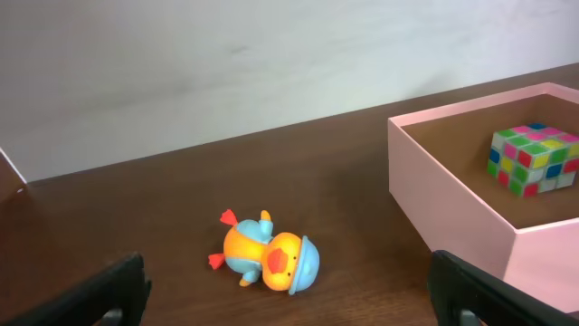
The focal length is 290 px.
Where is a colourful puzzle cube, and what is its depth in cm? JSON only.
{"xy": [534, 158], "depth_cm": 29.6}
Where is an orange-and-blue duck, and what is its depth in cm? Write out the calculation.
Location: (280, 257)
Edges: (224, 239), (318, 267)
Size in pixels = √((318 - 224)² + (267 - 239)²) = 98 px
Real size ≈ 9.7 cm
Depth = focal length · real size / size in pixels = 290 · 9.7 / 98 = 28.7 cm
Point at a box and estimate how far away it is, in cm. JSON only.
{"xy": [511, 234], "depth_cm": 17.8}
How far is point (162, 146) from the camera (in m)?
0.624
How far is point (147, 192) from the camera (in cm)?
49.7
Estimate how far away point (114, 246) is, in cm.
39.0
